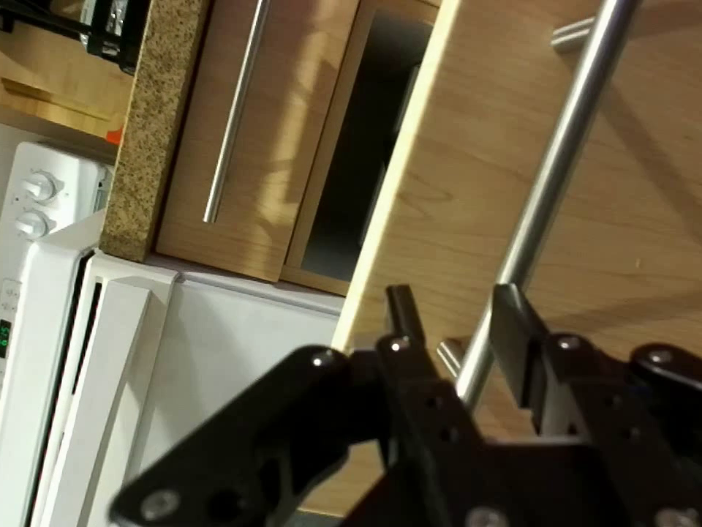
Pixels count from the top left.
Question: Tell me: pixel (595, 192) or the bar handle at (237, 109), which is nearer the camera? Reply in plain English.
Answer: Pixel (595, 192) and the bar handle at (237, 109) differ in depth, and the closer of them is pixel (595, 192).

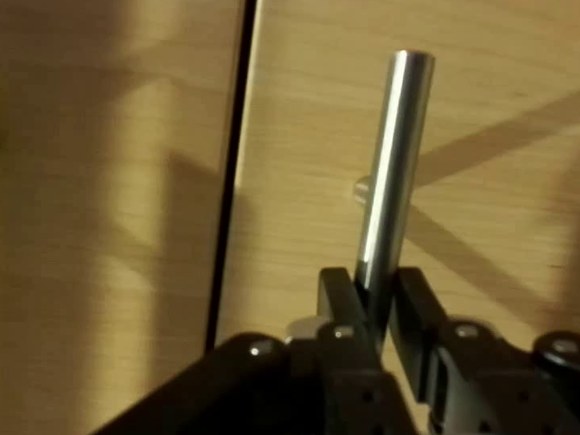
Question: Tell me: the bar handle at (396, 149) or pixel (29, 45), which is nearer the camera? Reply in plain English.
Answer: The bar handle at (396, 149) and pixel (29, 45) differ in depth, and the closer of them is the bar handle at (396, 149).

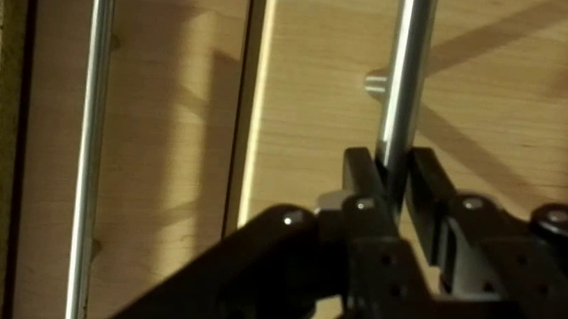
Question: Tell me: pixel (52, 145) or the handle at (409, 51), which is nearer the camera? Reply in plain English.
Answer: Pixel (52, 145) and the handle at (409, 51) differ in depth, and the closer of them is the handle at (409, 51).

